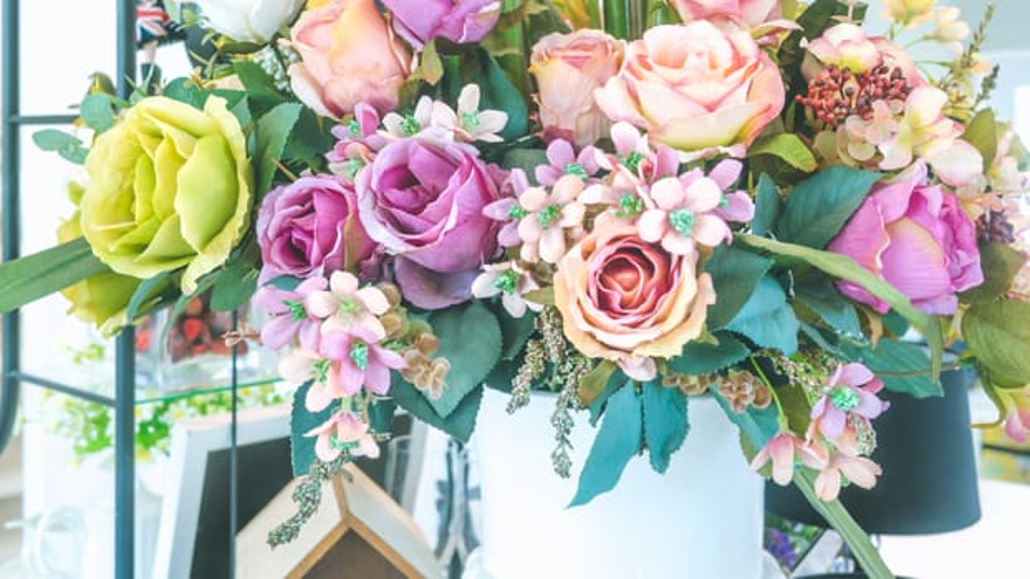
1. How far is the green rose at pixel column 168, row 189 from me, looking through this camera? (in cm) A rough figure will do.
75 centimetres.
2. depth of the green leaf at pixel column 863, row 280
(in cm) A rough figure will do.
65 centimetres.
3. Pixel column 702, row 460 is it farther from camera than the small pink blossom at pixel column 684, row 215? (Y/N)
Y.
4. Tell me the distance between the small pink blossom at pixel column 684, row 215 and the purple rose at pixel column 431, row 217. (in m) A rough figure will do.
0.13 metres.
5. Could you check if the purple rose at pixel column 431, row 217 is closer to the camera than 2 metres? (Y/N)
Y.
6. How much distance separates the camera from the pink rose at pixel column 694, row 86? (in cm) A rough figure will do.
72 centimetres.
